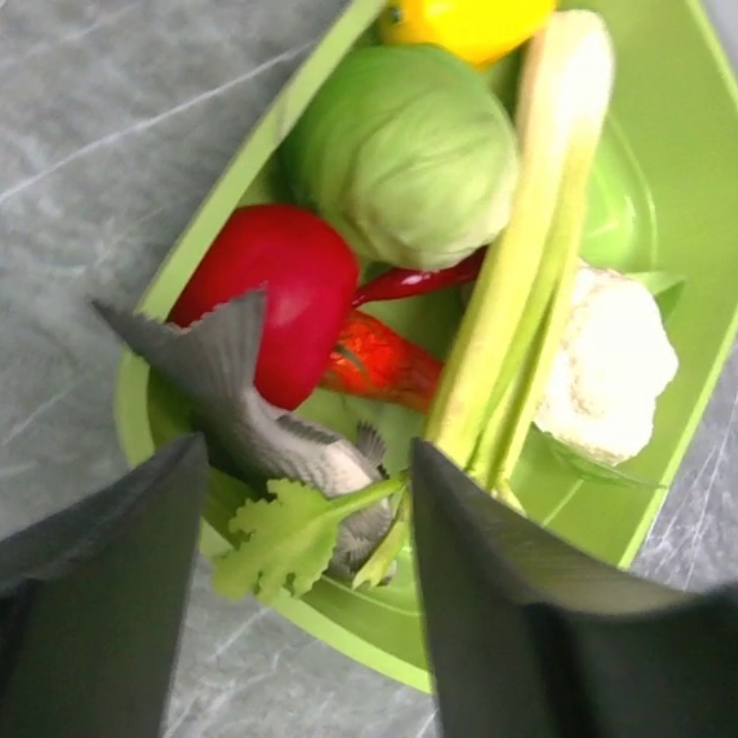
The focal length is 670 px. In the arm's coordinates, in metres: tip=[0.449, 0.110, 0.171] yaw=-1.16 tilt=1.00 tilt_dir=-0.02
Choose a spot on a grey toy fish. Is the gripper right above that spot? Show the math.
Grey toy fish: pixel (202, 357)
Where the gripper would land: (119, 407)
Gap right in the image ≈ -0.004 m
Gap up in the image ≈ 0.021 m
Image right, in the arm's axes = (cos(yaw), sin(yaw)) = (cos(-1.16), sin(-1.16)) = (0.399, -0.917)
Image up, in the arm's axes = (-sin(yaw), cos(yaw)) = (0.917, 0.399)
Move = gap right × image right + gap up × image up = -0.004 × (0.399, -0.917) + 0.021 × (0.917, 0.399) = (0.018, 0.012) m
Target = tip + move = (0.449, 0.110) + (0.018, 0.012) = (0.467, 0.122) m
Distance to move = √(0.018² + 0.012²) = 0.022 m
Lined up (within 0.02 m)? 0.022 ≥ 0.02, so no
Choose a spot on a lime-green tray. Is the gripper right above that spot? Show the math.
Lime-green tray: pixel (681, 192)
Where the gripper would land: (119, 407)
Gap right in the image ≈ 0.326 m
Gap up in the image ≈ 0.125 m
Image right, in the arm's axes = (cos(yaw), sin(yaw)) = (cos(-1.16), sin(-1.16)) = (0.399, -0.917)
Image up, in the arm's axes = (-sin(yaw), cos(yaw)) = (0.917, 0.399)
Move = gap right × image right + gap up × image up = 0.326 × (0.399, -0.917) + 0.125 × (0.917, 0.399) = (0.245, -0.249) m
Target = tip + move = (0.449, 0.110) + (0.245, -0.249) = (0.694, -0.139) m
Distance to move = √(0.245² + (-0.249)²) = 0.349 m
Lined up (within 0.02 m)? 0.349 ≥ 0.02, so no
